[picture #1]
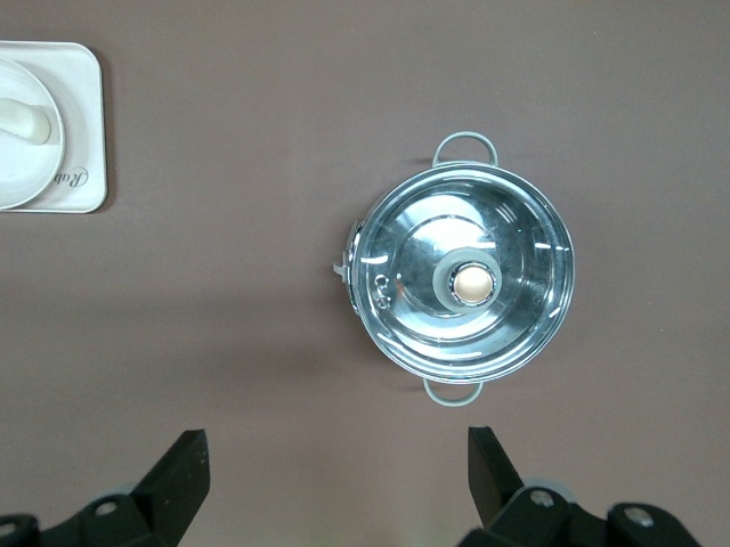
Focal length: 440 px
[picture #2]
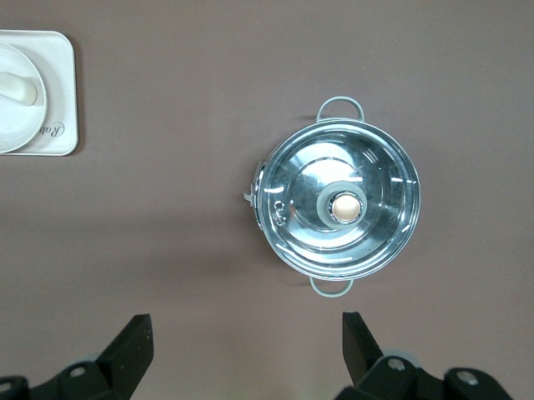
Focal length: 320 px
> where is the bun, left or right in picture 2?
left
